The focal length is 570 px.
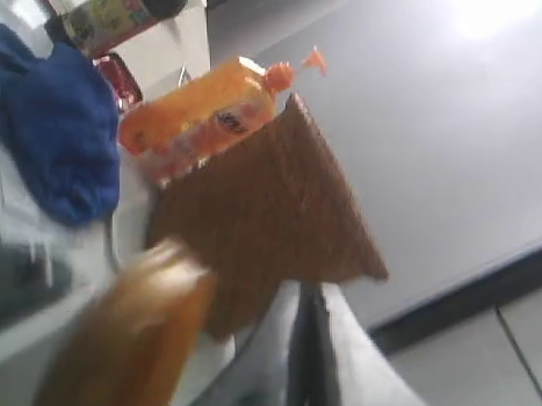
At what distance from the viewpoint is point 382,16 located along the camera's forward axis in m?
1.90

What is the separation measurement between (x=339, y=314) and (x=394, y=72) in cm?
165.4

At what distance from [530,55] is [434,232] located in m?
0.57

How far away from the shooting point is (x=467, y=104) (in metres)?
1.41

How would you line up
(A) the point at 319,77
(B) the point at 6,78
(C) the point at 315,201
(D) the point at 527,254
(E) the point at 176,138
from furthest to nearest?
(A) the point at 319,77 > (D) the point at 527,254 > (E) the point at 176,138 > (C) the point at 315,201 > (B) the point at 6,78

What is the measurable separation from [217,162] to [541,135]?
2.730ft

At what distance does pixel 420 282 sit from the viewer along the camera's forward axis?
1.16 meters

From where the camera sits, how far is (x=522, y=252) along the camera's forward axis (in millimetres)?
1081

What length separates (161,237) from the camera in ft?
2.37

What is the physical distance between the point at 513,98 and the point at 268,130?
0.88 m

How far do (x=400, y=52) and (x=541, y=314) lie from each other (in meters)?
0.92

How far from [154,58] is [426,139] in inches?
27.02

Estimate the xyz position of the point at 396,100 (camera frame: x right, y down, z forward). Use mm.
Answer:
(352, -289, 1578)

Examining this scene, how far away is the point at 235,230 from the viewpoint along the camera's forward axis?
68.1cm

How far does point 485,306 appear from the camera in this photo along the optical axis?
115.4 cm

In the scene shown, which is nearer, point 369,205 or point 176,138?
point 176,138

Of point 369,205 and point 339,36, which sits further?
point 339,36

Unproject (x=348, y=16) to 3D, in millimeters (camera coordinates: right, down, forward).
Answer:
(281, -674, 2030)

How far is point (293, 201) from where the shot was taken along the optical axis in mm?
653

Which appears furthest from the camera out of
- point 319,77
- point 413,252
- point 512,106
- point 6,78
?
point 319,77

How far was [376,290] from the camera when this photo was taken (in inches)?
47.34

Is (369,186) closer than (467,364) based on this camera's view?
No

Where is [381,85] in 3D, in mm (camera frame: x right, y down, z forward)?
(325, -348, 1658)
